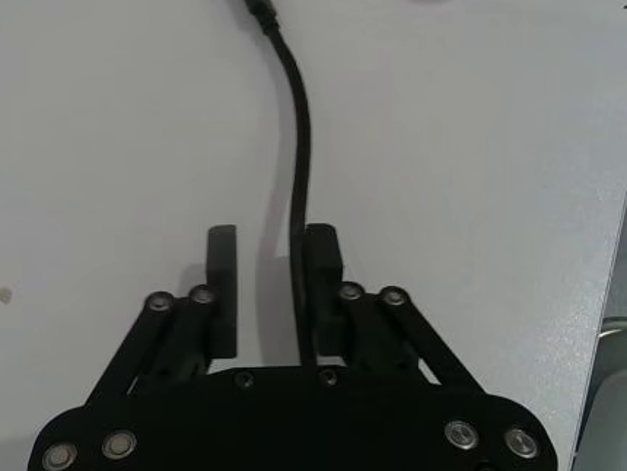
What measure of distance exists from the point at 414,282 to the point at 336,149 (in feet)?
0.187

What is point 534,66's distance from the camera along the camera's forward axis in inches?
8.91

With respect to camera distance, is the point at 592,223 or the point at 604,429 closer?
the point at 592,223

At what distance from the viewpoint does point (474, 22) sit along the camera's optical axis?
0.234 metres

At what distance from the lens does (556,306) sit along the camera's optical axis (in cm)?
19.4

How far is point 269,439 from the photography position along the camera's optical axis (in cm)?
10.1

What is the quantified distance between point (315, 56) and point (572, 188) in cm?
10.7

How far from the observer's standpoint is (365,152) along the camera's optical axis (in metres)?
0.214

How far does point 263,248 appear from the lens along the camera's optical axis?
20.9cm

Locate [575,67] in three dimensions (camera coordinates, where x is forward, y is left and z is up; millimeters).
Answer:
(226, -99, 64)

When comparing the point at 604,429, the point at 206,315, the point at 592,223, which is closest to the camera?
the point at 206,315

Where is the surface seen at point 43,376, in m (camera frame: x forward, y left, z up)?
(0.205, 0.100, -0.053)

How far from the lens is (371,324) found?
0.482 feet

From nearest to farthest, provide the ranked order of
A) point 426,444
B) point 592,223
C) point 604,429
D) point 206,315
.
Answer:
point 426,444 < point 206,315 < point 592,223 < point 604,429

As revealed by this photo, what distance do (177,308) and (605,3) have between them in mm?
209

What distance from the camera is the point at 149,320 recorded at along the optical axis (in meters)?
0.143

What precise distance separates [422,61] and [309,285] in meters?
0.114

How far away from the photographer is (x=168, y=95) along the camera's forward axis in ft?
0.758

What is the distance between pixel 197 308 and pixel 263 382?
4.1cm

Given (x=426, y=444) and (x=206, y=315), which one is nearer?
(x=426, y=444)

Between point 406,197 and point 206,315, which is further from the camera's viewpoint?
point 406,197

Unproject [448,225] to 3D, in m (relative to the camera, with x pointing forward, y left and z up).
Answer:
(0.203, -0.046, 0.004)

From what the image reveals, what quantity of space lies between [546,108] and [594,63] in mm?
29
